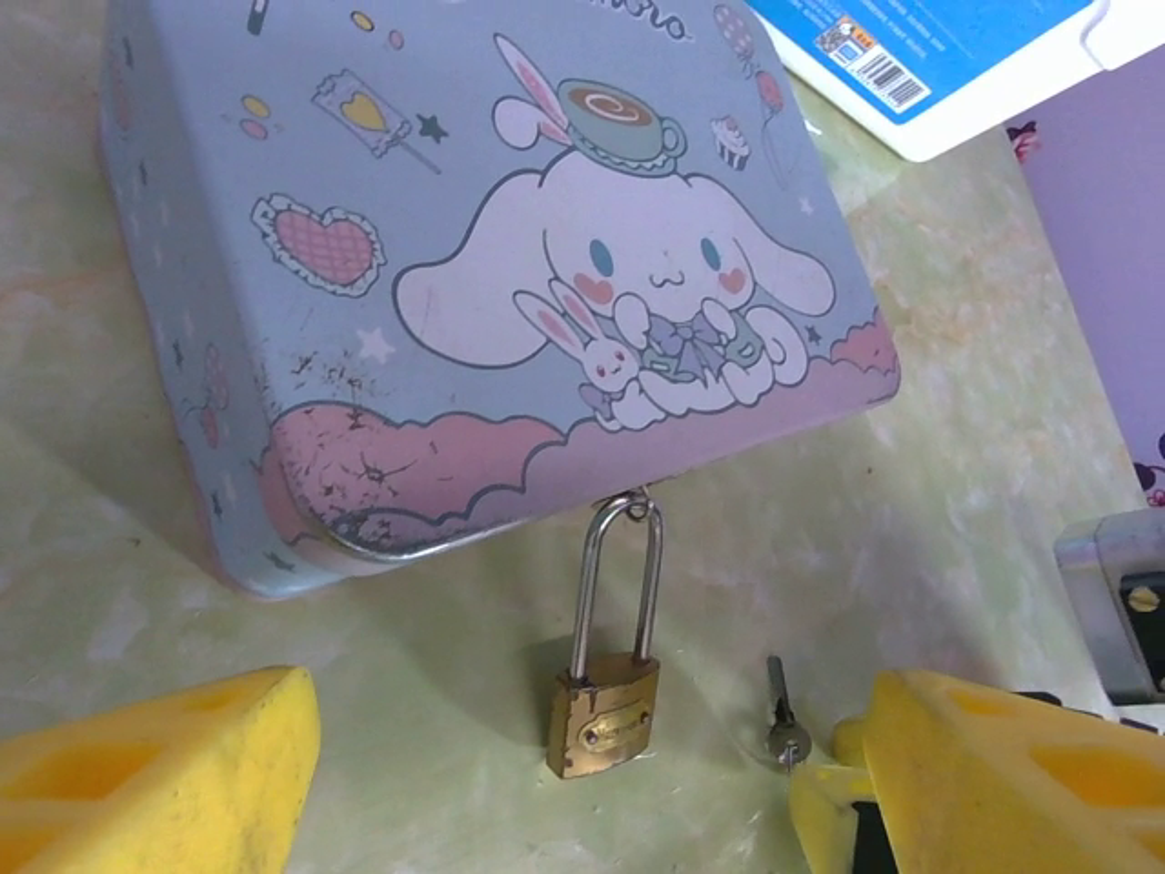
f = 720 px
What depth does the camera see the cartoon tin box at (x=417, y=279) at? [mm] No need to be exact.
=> about 118 millimeters
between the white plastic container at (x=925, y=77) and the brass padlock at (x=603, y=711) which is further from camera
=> the white plastic container
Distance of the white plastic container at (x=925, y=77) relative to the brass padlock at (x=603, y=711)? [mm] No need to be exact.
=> about 364 millimeters
